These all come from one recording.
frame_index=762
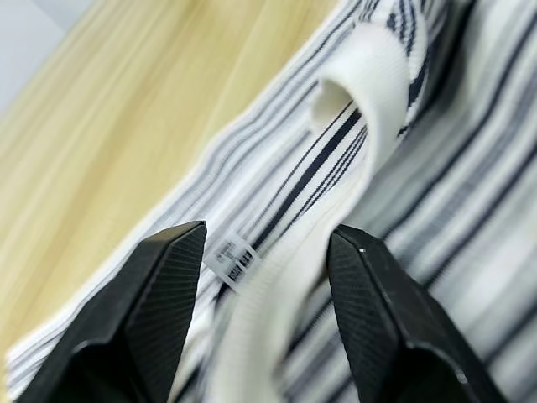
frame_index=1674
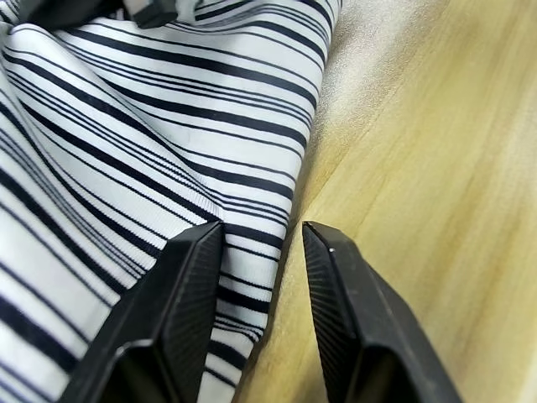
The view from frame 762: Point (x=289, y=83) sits 15.1 cm from the camera.
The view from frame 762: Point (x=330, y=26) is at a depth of 15.8 cm.
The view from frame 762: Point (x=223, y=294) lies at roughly 10.5 cm from the camera.
